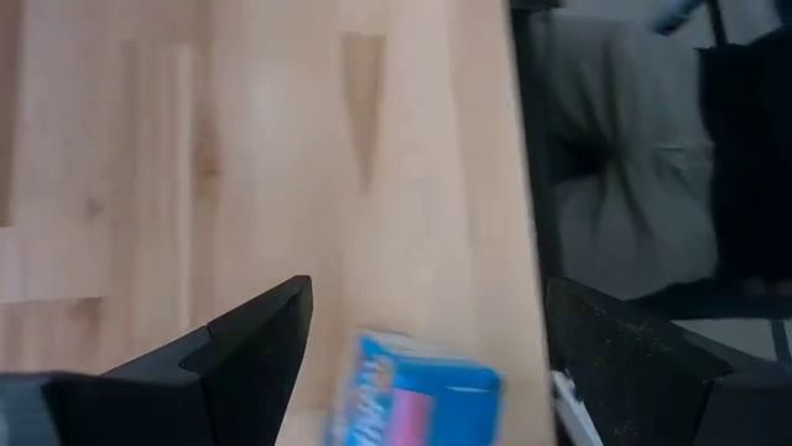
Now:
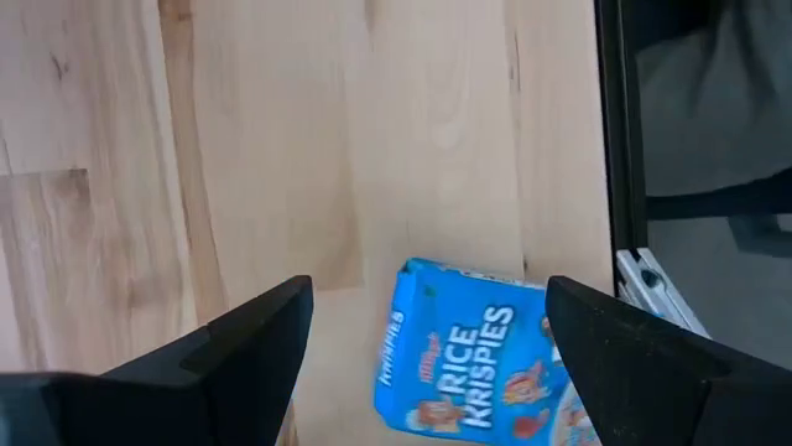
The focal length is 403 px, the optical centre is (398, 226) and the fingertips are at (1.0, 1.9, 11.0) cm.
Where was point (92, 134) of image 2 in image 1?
[113, 266]
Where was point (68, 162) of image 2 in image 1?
[86, 291]
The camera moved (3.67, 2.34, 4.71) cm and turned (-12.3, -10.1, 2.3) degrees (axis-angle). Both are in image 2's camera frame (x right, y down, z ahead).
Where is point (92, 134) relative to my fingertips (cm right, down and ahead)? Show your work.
Match in image 1: (113, 266)
Lens distortion: small
Corrected for the turn = (113, 266) rotated by (12.3, 10.1, -2.3) degrees = (209, 188)
Parallax in x = 209 - 92 = 117 px
Pixels from centre = 209 - 398 = -189 px
Depth = (focal length × move right - pixels from centre × move ahead) / parallax = (403 × 3.67 - (-189) × 4.71) / 117 = (1479.01 - (-890.19)) / 117 = 2369.2 / 117 = 20.2 cm
Right of the camera ≈ -15.6 cm
Down from the camera ≈ -4.7 cm
Offset = (right, down, depth) - fingertips = (-15.6, -4.7, 20.2) - (1.0, 1.9, 11.0) = (-16.6, -6.6, 9.2) cm
Would closing now pinch that exact spot? no
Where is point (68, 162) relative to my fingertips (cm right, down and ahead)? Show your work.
Match in image 1: (86, 291)
Lens distortion: small
Corrected for the turn = (86, 291) rotated by (12.3, 10.1, -2.3) degrees = (191, 211)
Parallax in x = 191 - 68 = 123 px
Pixels from centre = 191 - 398 = -207 px
Depth = (focal length × move right - pixels from centre × move ahead) / parallax = (403 × 3.67 - (-207) × 4.71) / 123 = (1479.01 - (-974.97)) / 123 = 2453.98 / 123 = 20.0 cm
Right of the camera ≈ -16.6 cm
Down from the camera ≈ -3.2 cm
Offset = (right, down, depth) - fingertips = (-16.6, -3.2, 20.0) - (1.0, 1.9, 11.0) = (-17.6, -5.1, 9.0) cm
Would closing now pinch that exact spot? no
